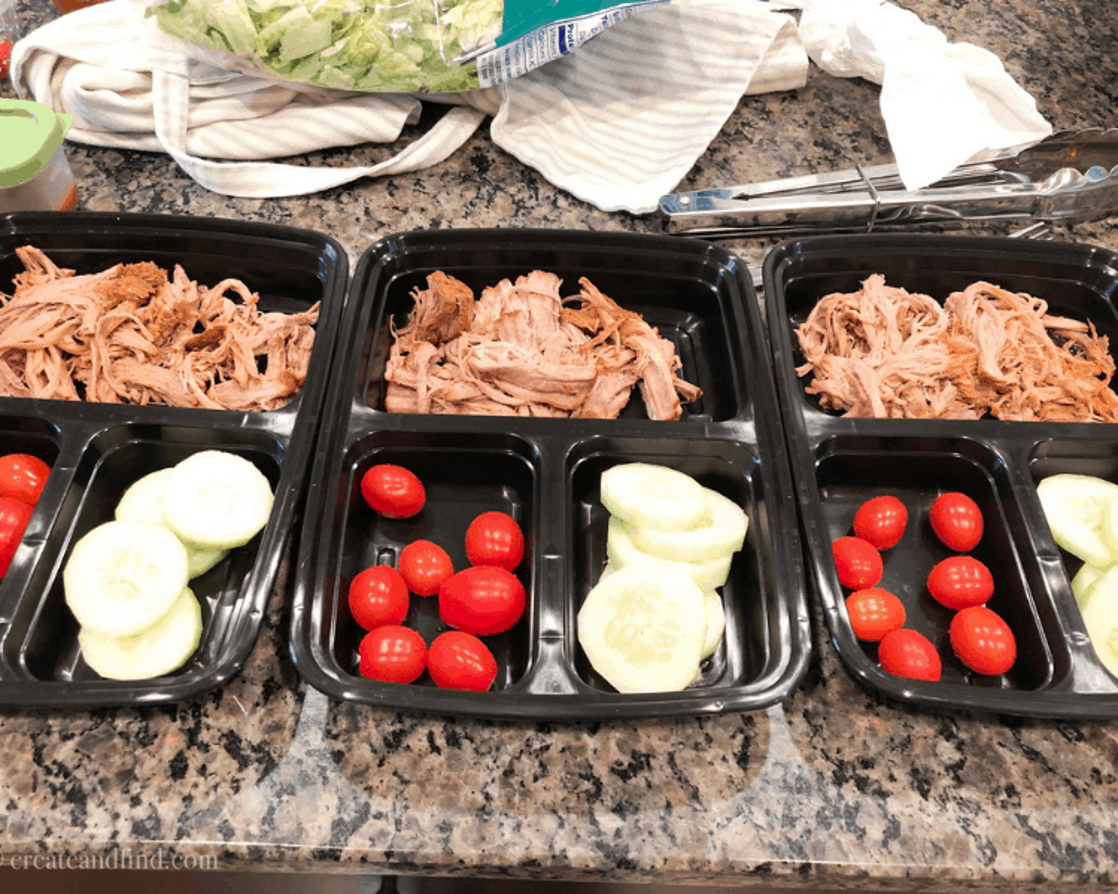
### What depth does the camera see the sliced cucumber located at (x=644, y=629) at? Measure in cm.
I'd estimate 41.1 centimeters.

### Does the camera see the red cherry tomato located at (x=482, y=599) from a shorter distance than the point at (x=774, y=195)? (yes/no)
Yes.

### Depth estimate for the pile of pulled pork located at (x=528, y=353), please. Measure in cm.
It's about 50.9 centimeters away.

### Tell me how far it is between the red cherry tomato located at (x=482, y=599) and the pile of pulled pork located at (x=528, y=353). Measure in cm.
13.7 centimeters or so.

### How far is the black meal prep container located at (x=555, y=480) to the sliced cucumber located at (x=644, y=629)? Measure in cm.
roughly 8.2 centimeters

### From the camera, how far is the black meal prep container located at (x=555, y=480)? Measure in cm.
That's 46.0 centimeters.

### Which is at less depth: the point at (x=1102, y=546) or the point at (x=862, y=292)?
The point at (x=1102, y=546) sits closer.

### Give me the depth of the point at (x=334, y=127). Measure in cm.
It's roughly 59.2 centimeters from the lens.

